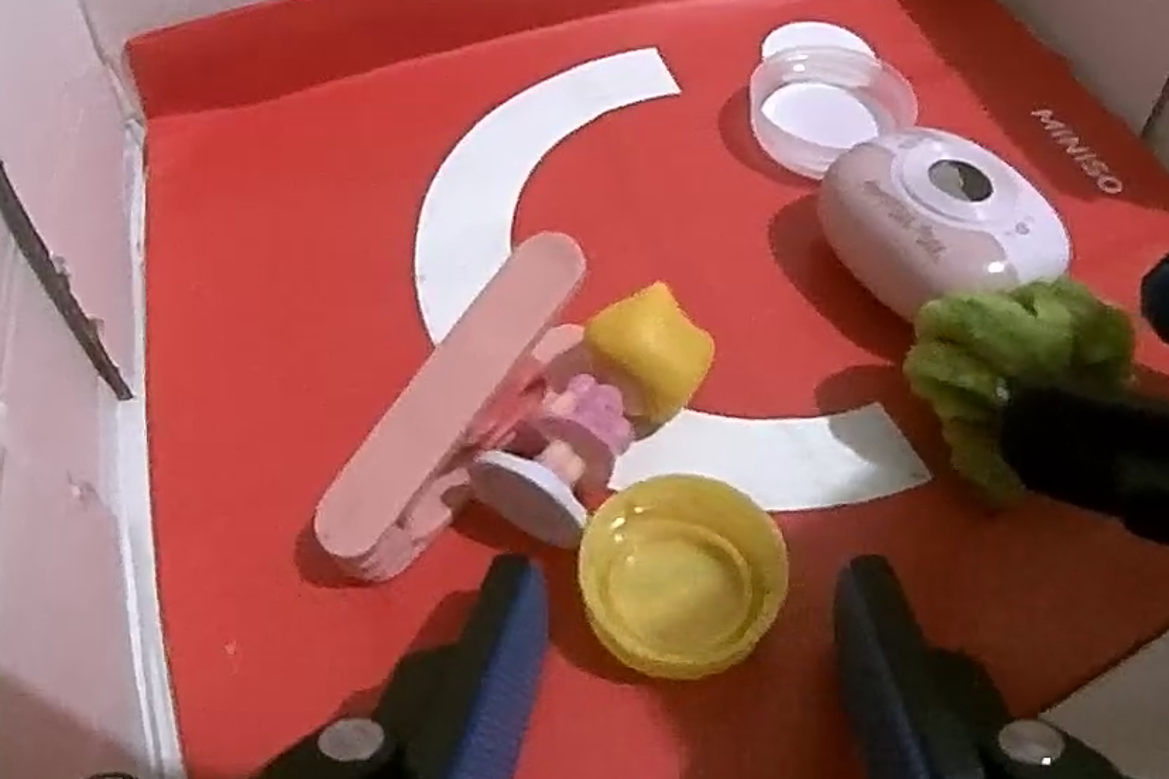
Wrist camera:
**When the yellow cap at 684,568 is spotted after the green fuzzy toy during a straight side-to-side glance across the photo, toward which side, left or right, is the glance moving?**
Left.

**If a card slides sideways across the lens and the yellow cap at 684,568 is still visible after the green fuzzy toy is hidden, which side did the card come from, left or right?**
Right.

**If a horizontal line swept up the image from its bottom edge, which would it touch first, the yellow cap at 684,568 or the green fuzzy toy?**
The yellow cap.

